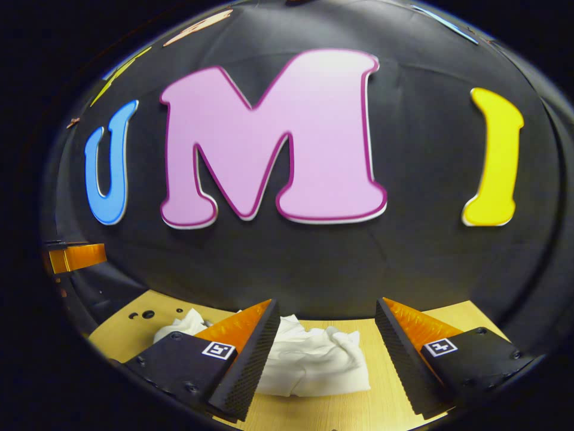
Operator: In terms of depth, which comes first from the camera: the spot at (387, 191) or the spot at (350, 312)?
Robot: spot at (387, 191)
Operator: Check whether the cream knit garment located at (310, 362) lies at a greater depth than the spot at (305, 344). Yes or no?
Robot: No.
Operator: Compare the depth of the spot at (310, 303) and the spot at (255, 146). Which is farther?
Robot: spot at (310, 303)
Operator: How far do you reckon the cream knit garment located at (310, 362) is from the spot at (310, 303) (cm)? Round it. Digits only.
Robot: 15
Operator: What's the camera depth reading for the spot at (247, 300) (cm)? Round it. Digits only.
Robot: 40
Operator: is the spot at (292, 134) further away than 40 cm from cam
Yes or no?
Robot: No.
